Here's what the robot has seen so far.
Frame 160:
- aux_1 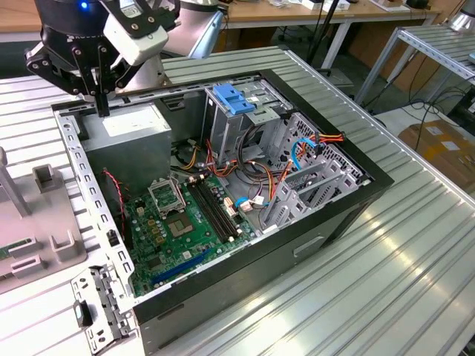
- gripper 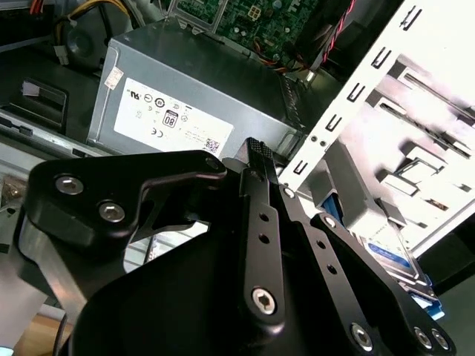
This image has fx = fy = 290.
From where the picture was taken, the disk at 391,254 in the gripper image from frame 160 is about 32.6cm away.
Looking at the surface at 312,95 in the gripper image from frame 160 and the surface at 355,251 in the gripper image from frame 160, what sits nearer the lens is the surface at 355,251 in the gripper image from frame 160.
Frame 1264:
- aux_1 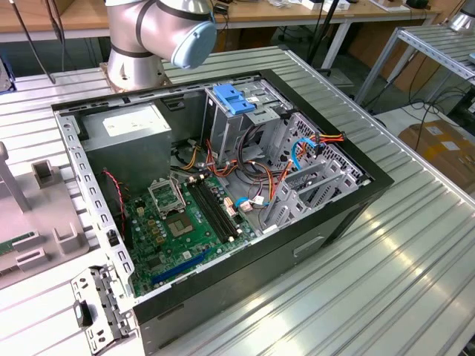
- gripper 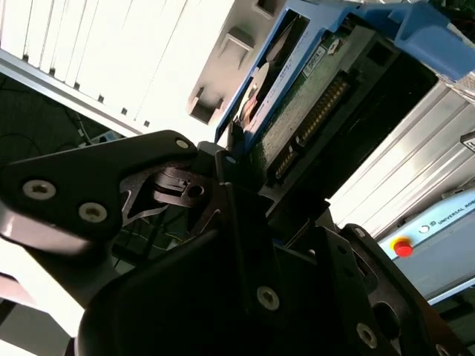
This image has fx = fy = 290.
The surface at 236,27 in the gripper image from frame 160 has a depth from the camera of 28.5cm.
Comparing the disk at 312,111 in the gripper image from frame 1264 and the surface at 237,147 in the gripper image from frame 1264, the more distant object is the surface at 237,147 in the gripper image from frame 1264.
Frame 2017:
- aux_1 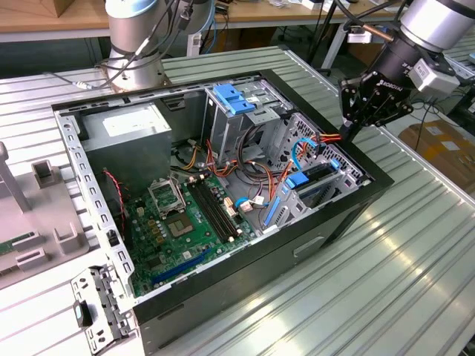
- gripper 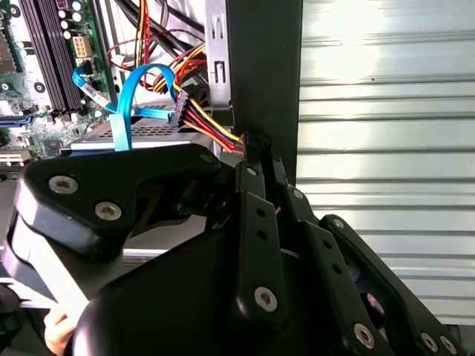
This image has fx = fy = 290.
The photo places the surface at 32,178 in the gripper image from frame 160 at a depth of 6.9cm.
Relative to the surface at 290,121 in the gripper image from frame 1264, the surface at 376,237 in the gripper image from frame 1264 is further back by 46.1cm.
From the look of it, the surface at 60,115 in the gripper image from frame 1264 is 136.5cm from the camera.
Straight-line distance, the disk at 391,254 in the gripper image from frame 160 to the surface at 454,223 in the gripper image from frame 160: 19.7cm.
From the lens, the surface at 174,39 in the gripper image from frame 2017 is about 24.3cm away.
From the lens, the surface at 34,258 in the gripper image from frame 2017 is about 7.2cm away.
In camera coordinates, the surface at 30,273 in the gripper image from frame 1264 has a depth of 6.8cm.
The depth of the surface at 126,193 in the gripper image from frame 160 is 7.9cm.
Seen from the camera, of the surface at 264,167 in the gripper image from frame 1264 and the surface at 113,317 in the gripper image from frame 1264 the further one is the surface at 264,167 in the gripper image from frame 1264.
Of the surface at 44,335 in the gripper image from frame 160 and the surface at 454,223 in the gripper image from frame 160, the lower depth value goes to the surface at 454,223 in the gripper image from frame 160.
